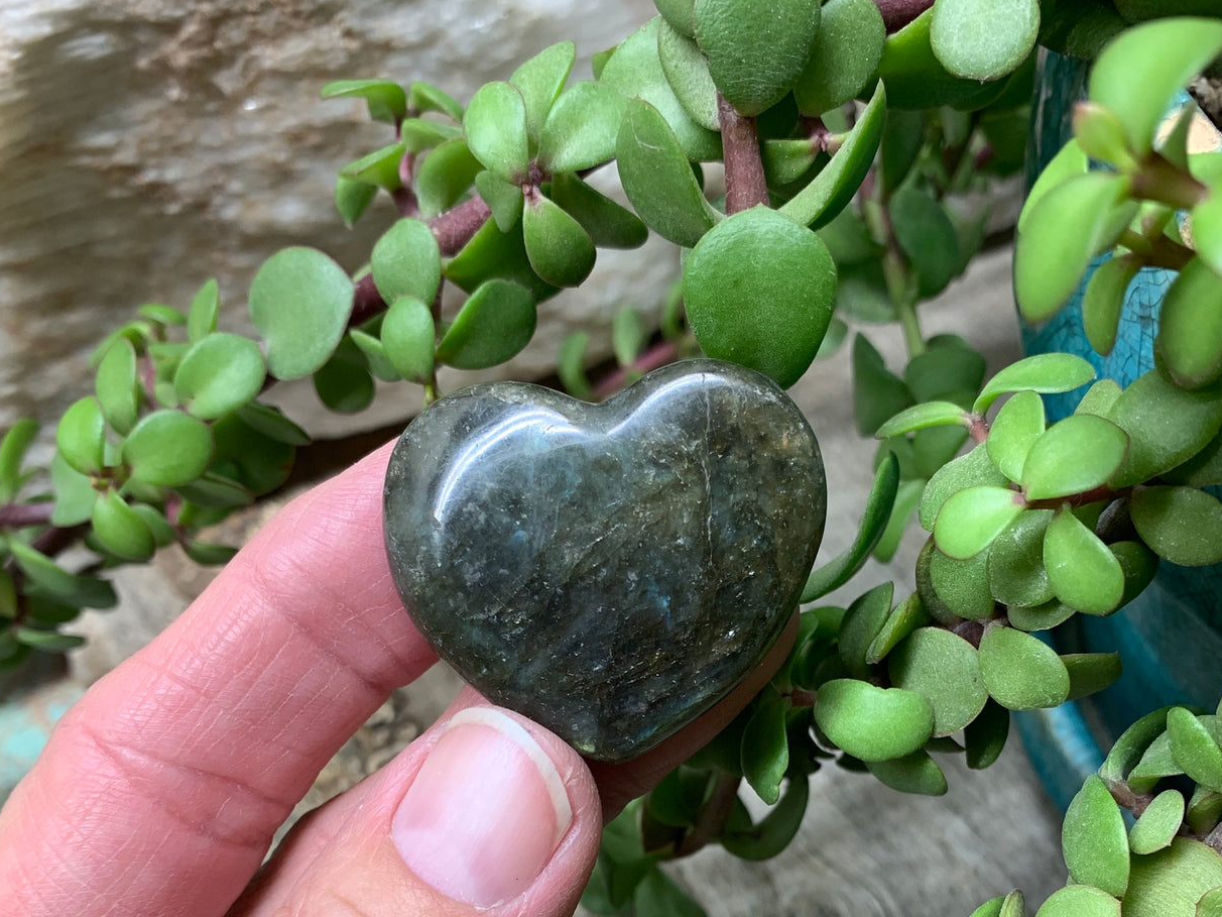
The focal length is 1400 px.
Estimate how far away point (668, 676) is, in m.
0.14
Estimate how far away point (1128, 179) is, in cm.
9.2
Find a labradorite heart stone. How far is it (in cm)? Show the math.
Position in the image: (608, 545)
Endpoints: (393, 575), (822, 513)
Apparent size = sqrt((822 - 393)^2 + (575 - 513)^2) = 433 px
Physical size: about 4.1 cm
Depth = focal length * physical size / apparent size = 1400 * 4.1 / 433 = 13.3 cm
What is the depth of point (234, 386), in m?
0.16
